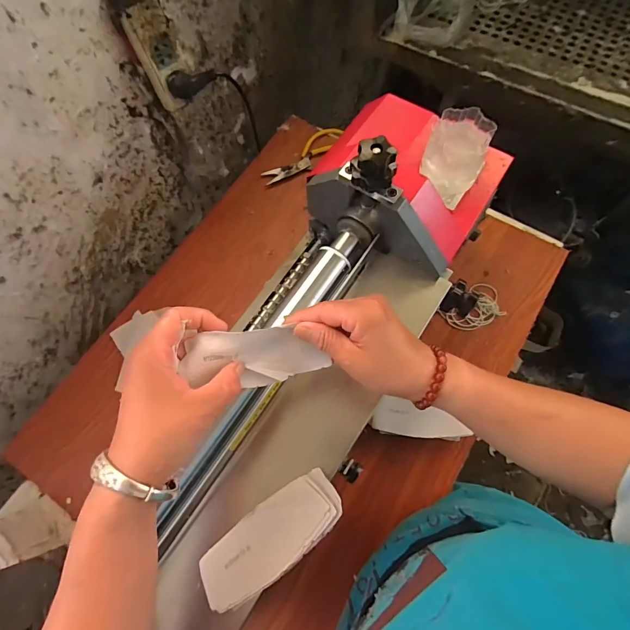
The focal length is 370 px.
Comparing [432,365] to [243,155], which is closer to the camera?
[432,365]

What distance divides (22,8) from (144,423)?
1.630 ft

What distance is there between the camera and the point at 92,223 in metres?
0.64

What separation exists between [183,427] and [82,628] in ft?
0.40

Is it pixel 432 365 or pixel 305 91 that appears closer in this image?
pixel 432 365

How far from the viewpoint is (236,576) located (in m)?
0.35

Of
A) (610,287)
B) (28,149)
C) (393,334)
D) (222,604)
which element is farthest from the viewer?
(610,287)

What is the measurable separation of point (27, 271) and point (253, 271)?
0.35m

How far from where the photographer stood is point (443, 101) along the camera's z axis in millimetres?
1070

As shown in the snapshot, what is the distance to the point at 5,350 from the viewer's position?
61.2cm

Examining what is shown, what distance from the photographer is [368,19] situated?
717 millimetres

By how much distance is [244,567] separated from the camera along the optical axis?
352 millimetres

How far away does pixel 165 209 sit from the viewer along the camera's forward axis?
2.521 feet

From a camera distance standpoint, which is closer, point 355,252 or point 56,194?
point 355,252

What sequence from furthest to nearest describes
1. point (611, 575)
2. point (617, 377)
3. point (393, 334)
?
point (617, 377) > point (393, 334) > point (611, 575)

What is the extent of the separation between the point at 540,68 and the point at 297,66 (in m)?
0.56

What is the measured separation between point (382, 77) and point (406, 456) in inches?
52.91

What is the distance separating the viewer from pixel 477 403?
0.970 feet

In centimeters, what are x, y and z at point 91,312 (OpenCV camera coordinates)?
(-43.8, -0.6, 72.4)

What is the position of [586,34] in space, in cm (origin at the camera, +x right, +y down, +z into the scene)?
(52.4, -54.2, 71.5)

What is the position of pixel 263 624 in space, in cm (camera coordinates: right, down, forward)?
(-7.2, 43.2, 51.6)

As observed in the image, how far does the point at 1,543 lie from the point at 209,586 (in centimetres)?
33.9

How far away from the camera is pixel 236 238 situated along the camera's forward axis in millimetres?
702
